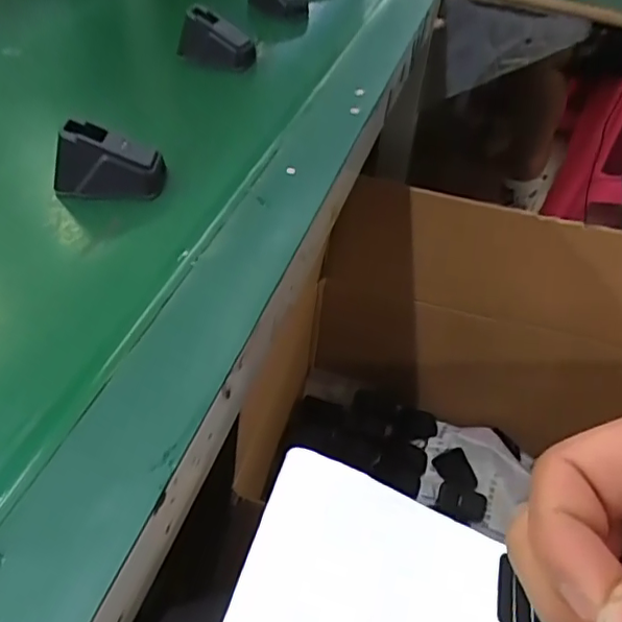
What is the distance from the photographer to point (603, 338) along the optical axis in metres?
0.765

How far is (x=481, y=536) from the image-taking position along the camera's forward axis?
30.1cm

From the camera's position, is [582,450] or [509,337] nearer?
[582,450]

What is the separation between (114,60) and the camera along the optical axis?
1.006 metres

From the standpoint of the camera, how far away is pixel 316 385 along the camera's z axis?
3.333 feet

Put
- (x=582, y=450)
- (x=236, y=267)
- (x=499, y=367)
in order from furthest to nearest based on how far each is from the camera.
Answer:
(x=499, y=367)
(x=236, y=267)
(x=582, y=450)

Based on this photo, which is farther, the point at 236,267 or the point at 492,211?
the point at 492,211

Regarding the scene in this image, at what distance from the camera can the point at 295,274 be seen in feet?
1.239

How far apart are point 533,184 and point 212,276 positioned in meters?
1.311

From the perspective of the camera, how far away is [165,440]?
0.943ft

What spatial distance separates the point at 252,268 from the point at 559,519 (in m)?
0.256

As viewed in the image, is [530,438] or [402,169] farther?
[402,169]

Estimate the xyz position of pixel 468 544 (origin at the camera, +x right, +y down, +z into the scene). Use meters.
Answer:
(0.080, 0.118, 0.298)

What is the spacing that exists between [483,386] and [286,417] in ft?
0.993

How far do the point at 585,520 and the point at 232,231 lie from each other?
0.283 meters

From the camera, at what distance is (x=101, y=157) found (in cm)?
38.4

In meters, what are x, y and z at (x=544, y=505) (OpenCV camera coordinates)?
(0.057, 0.048, 0.144)

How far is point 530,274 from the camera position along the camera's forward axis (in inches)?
28.58

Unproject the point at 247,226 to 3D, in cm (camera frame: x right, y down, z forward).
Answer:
(-4.1, -5.5, 38.2)

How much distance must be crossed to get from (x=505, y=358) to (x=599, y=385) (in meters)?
0.132

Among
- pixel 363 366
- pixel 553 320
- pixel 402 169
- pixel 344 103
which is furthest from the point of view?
pixel 402 169

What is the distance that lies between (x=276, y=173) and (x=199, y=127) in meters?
0.699

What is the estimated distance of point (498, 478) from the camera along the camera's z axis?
871 millimetres
